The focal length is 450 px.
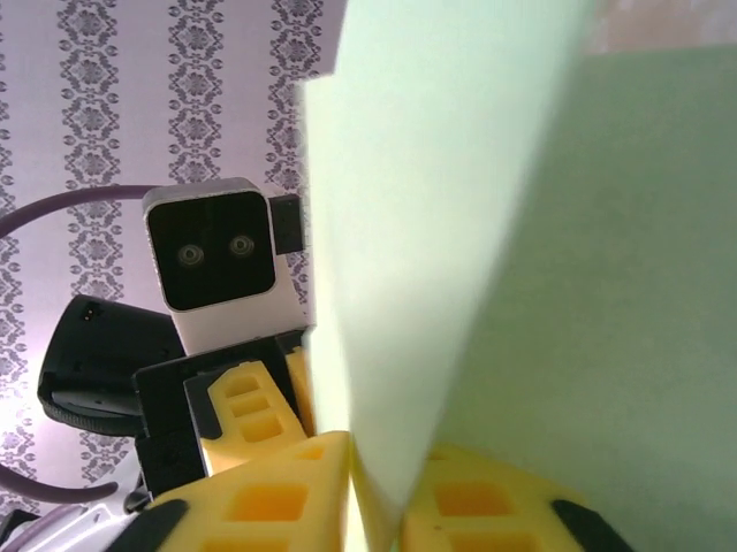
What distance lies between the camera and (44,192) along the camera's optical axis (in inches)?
23.30

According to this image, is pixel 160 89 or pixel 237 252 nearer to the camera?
pixel 237 252

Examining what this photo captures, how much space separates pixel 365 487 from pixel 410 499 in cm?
2.1

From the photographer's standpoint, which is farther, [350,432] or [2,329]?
[2,329]

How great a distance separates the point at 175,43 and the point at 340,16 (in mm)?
221

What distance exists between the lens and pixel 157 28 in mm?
579

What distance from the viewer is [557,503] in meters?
0.062

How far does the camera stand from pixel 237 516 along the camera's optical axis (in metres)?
0.063

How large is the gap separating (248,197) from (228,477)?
0.105 metres

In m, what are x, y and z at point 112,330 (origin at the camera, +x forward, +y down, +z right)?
(0.219, 0.024, -0.125)

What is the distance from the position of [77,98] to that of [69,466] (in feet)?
1.542

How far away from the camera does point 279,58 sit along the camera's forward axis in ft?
2.008

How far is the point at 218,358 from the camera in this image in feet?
0.545

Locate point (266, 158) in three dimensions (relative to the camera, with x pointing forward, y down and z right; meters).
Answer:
(0.640, -0.174, -0.145)

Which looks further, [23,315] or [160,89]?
[160,89]

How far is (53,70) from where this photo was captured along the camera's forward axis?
56.5 centimetres

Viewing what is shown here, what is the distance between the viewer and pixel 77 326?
0.698ft

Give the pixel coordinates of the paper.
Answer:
[461,230]
